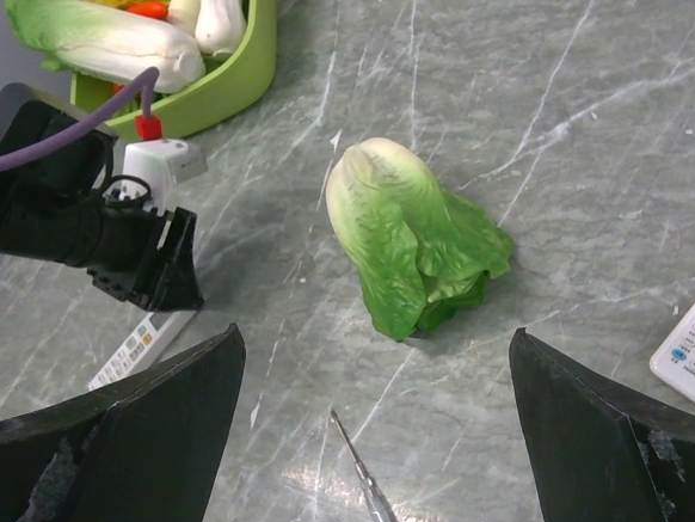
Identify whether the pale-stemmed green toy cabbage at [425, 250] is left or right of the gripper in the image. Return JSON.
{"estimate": "right"}

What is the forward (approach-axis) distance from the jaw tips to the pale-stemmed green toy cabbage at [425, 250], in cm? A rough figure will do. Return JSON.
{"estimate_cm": 15}

